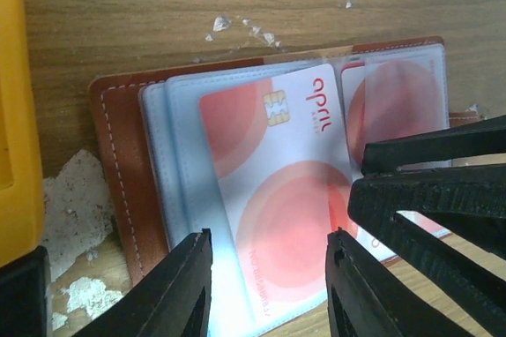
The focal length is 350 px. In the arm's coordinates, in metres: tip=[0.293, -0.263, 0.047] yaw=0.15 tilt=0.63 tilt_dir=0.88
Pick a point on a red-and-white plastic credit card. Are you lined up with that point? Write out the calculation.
Red-and-white plastic credit card: at (276, 180)
Going straight down, the gripper lands at: (234, 229)
Gap right in the picture ~ 0.015 m
Gap up in the picture ~ 0.015 m
Picture right, in the arm's axes = (cos(yaw), sin(yaw)) = (cos(0.15), sin(0.15)) = (0.989, 0.149)
Picture up, in the arm's axes = (-sin(yaw), cos(yaw)) = (-0.149, 0.989)
Move = gap right * picture right + gap up * picture up = 0.015 * (0.989, 0.149) + 0.015 * (-0.149, 0.989) = (0.013, 0.017) m
New position = tip + move = (0.293, -0.263) + (0.013, 0.017) = (0.306, -0.246) m
Distance to move = sqrt(0.013**2 + 0.017**2) = 0.021 m
Lined up (within 0.02 m)? 0.021 >= 0.02, so no
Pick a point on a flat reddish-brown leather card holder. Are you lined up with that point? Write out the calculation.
Flat reddish-brown leather card holder: at (118, 170)
Going straight down, the gripper lands at: (234, 229)
Gap right in the picture ~ -0.035 m
Gap up in the picture ~ 0.021 m
Picture right, in the arm's axes = (cos(yaw), sin(yaw)) = (cos(0.15), sin(0.15)) = (0.989, 0.149)
Picture up, in the arm's axes = (-sin(yaw), cos(yaw)) = (-0.149, 0.989)
Move = gap right * picture right + gap up * picture up = -0.035 * (0.989, 0.149) + 0.021 * (-0.149, 0.989) = (-0.038, 0.016) m
New position = tip + move = (0.293, -0.263) + (-0.038, 0.016) = (0.255, -0.247) m
Distance to move = sqrt((-0.038)**2 + 0.016**2) = 0.041 m
Lined up (within 0.02 m)? 0.041 >= 0.02, so no
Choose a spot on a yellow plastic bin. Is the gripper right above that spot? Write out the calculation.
Yellow plastic bin: at (3, 91)
Going straight down, the gripper lands at: (234, 229)
Gap right in the picture ~ -0.058 m
Gap up in the picture ~ 0.043 m
Picture right, in the arm's axes = (cos(yaw), sin(yaw)) = (cos(0.15), sin(0.15)) = (0.989, 0.149)
Picture up, in the arm's axes = (-sin(yaw), cos(yaw)) = (-0.149, 0.989)
Move = gap right * picture right + gap up * picture up = -0.058 * (0.989, 0.149) + 0.043 * (-0.149, 0.989) = (-0.064, 0.034) m
New position = tip + move = (0.293, -0.263) + (-0.064, 0.034) = (0.229, -0.229) m
Distance to move = sqrt((-0.064)**2 + 0.034**2) = 0.072 m
Lined up (within 0.02 m)? 0.072 >= 0.02, so no
